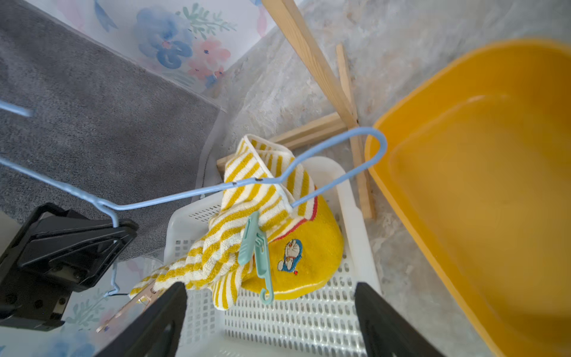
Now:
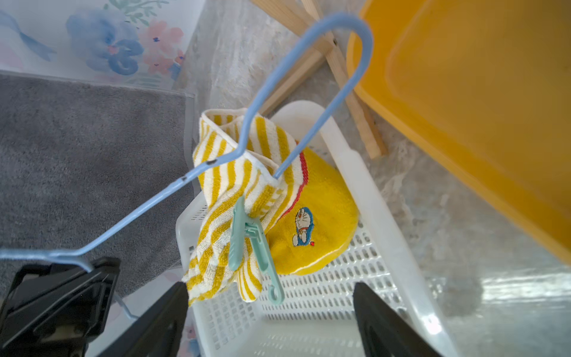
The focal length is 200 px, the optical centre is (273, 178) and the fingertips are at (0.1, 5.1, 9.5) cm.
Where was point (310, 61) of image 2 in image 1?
[335, 127]
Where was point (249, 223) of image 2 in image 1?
[259, 234]
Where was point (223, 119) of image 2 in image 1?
[257, 145]
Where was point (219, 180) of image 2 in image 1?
[241, 191]
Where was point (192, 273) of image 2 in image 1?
[189, 260]
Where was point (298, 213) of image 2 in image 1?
[289, 242]
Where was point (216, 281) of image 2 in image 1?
[212, 274]
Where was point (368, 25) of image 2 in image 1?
[385, 136]
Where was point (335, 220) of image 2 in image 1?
[323, 257]
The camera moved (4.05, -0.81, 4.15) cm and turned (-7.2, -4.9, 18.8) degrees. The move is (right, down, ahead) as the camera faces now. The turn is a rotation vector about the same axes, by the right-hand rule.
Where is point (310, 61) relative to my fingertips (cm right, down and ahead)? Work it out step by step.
Same point in image 1: (335, 127)
Lens distortion: small
Corrected for the turn = (335, 127) rotated by (7.2, 4.9, -18.8) degrees = (332, 76)
Shift in x = 332 - 310 = 22 px
Pixels from centre = 332 - 273 = 59 px
Depth = (focal length × move right - pixels from centre × move ahead) / shift = (200 × 4.05 - 59 × 4.15) / 22 = (810 - 244.85) / 22 = 565.15 / 22 = 25.7 cm
Right of the camera ≈ 4.9 cm
Down from the camera ≈ -14.1 cm
Offset = (right, down, depth) - fingertips = (4.9, -14.1, 25.7) - (0.1, 5.1, 9.5) = (4.8, -19.2, 16.2) cm
Between the fingers? no
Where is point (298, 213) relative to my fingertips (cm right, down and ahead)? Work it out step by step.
Same point in image 1: (289, 242)
Lens distortion: small, but non-square pixels can throw off triangulation
Depth ≈ 27.8 cm
Right of the camera ≈ 3.5 cm
Down from the camera ≈ 4.5 cm
Offset = (right, down, depth) - fingertips = (3.5, 4.5, 27.8) - (0.1, 5.1, 9.5) = (3.4, -0.6, 18.3) cm
Between the fingers? no
